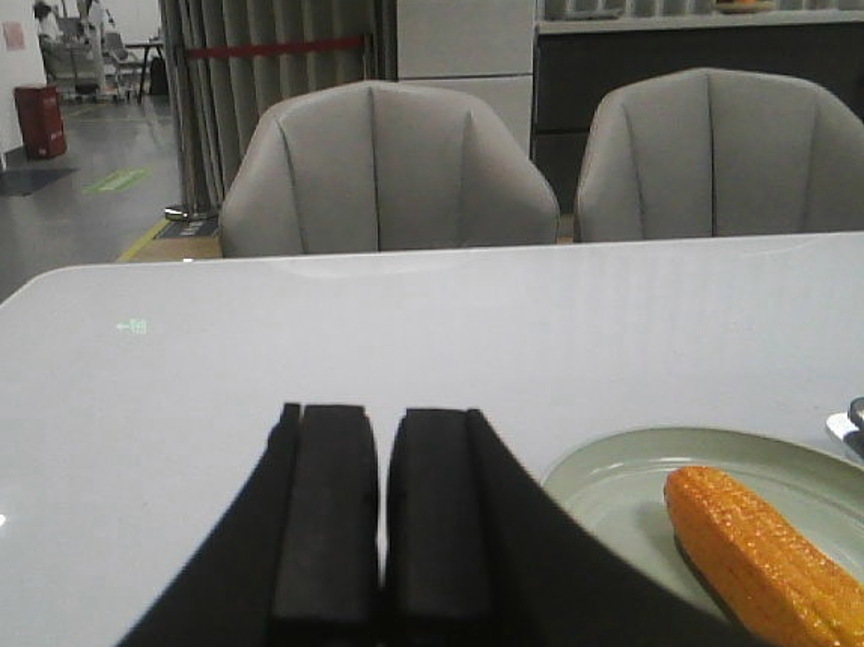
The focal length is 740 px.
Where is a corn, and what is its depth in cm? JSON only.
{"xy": [795, 599], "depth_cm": 29.1}
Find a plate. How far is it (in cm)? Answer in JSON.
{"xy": [608, 483], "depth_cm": 41.3}
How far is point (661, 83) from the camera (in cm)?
118.3
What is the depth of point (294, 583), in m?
0.076
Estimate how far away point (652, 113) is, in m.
1.152
